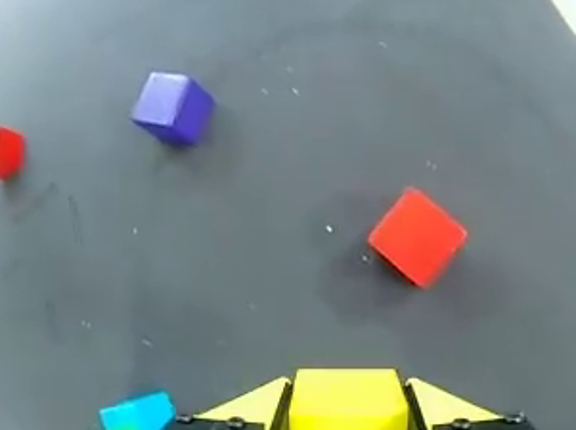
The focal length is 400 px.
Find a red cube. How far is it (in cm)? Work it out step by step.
Position in the image: (420, 237)
Edge pixels: (387, 212), (449, 263)
Size in the image = √((449 − 387)² + (263 − 212)²) = 80 px
Physical size ≈ 3.3 cm
Depth = focal length × physical size ÷ size in the image = 400 × 3.3 ÷ 80 = 16.5 cm
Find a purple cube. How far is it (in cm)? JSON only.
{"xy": [173, 107], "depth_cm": 19.0}
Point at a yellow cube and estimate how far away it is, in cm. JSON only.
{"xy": [349, 413], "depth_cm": 9.3}
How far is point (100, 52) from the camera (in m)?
0.249
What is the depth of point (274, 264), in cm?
20.1
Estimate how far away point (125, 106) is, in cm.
23.4
